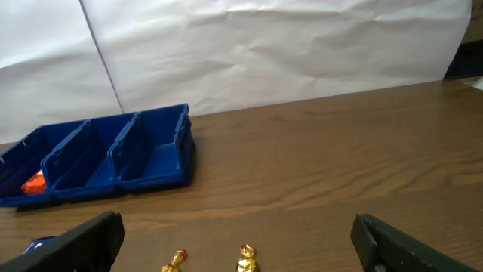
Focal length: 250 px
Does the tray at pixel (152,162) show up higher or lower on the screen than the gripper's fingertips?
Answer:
higher
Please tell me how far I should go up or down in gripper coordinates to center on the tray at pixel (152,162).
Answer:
18.1 cm down
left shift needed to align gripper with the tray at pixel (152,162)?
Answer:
yep
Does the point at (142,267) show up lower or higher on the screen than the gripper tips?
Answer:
lower
